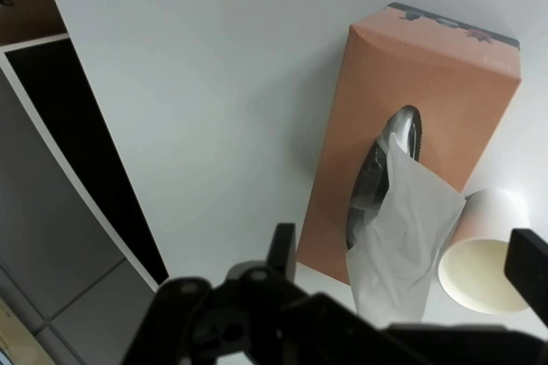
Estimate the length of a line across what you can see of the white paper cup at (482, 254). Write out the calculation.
Actual span ~ 12.2 cm
Opposite edges: (482, 312), (484, 190)
Span in pixels = sqrt((484 - 482)**2 + (312 - 190)**2) = 122 px
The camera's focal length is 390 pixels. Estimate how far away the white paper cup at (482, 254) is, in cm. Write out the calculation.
Depth = focal length * actual span / span in pixels = 390 * 12.2 / 122 = 39.0 cm
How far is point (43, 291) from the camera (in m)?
1.058
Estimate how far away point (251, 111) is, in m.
0.478
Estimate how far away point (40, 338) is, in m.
1.046
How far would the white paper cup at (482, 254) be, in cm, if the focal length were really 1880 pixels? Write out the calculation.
Depth = focal length * actual span / span in pixels = 1880 * 12.2 / 122 = 188.0 cm
